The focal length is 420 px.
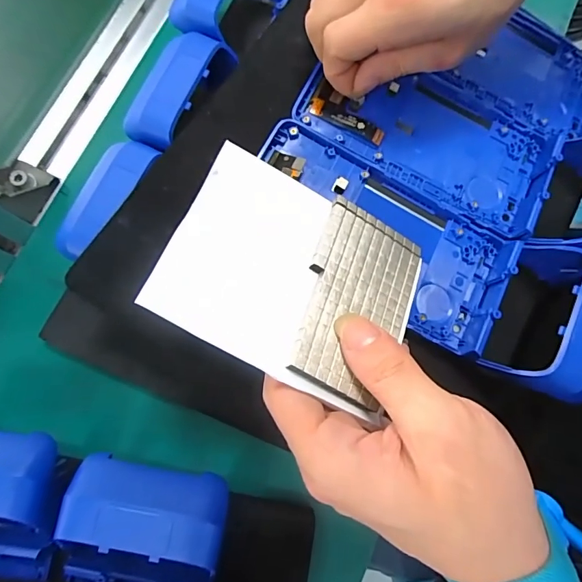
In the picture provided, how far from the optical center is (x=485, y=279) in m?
0.265

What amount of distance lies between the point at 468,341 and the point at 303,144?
15.5 cm

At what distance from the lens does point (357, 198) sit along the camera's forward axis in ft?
0.847

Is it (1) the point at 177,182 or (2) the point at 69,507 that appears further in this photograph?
(1) the point at 177,182

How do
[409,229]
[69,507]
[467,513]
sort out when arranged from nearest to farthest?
1. [467,513]
2. [69,507]
3. [409,229]

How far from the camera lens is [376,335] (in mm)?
181

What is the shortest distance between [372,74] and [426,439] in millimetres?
206

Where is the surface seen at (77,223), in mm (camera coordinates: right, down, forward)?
(-122, -38, 238)

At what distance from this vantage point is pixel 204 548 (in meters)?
0.203

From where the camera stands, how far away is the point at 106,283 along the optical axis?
0.217m

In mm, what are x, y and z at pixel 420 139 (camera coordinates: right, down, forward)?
(86, -101, 278)

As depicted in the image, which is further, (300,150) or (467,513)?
(300,150)

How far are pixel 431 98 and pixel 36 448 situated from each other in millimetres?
320

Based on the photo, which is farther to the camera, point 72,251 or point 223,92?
point 223,92

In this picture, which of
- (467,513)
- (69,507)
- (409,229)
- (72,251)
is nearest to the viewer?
(467,513)

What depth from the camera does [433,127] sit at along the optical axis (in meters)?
0.282

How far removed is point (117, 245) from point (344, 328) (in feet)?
0.423

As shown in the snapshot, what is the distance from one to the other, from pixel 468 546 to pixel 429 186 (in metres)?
0.200

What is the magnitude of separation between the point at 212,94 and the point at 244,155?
8.7 centimetres

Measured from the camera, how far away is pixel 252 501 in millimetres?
259

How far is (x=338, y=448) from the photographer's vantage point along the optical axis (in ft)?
0.523

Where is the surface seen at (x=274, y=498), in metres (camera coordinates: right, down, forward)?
(-0.010, 0.130, 0.263)

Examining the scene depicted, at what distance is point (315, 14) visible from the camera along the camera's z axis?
9.49 inches
